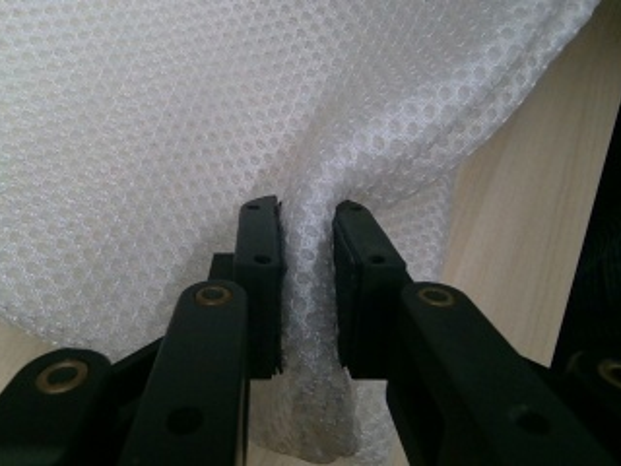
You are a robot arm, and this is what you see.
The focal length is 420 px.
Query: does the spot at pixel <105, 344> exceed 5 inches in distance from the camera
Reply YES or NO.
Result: NO
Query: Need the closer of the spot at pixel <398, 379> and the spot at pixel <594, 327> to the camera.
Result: Closer: the spot at pixel <398, 379>
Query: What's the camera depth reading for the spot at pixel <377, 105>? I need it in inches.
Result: 4.2 inches or so.
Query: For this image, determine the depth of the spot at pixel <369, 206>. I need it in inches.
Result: Estimated at 4.5 inches.
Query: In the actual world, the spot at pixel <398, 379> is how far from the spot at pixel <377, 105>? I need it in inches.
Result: roughly 2.5 inches
